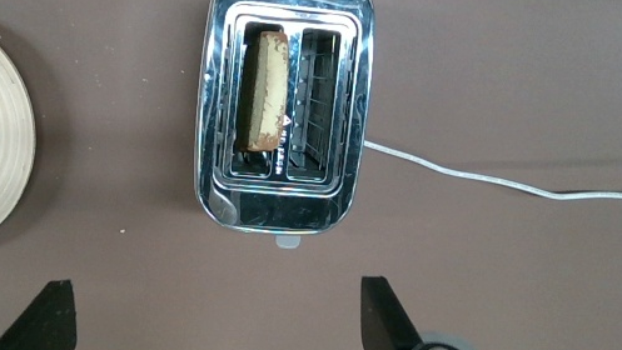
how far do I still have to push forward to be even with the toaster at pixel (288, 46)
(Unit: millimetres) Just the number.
253

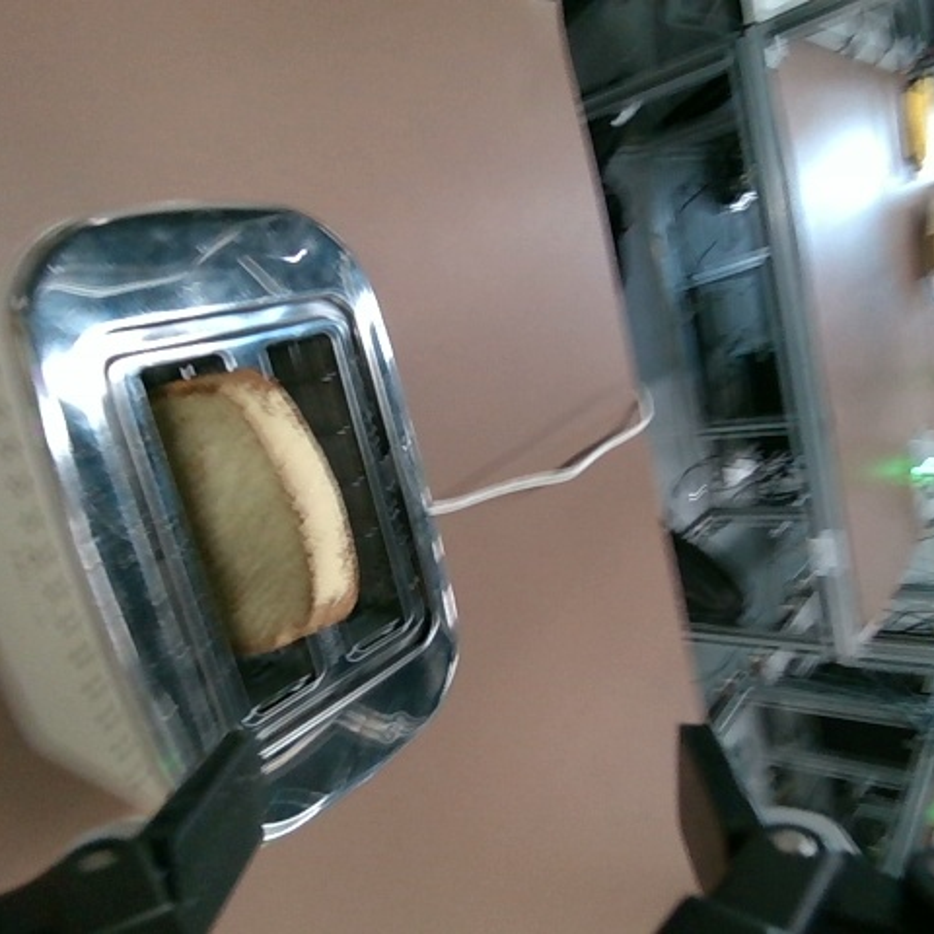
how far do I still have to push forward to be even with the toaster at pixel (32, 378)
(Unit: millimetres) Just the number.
85

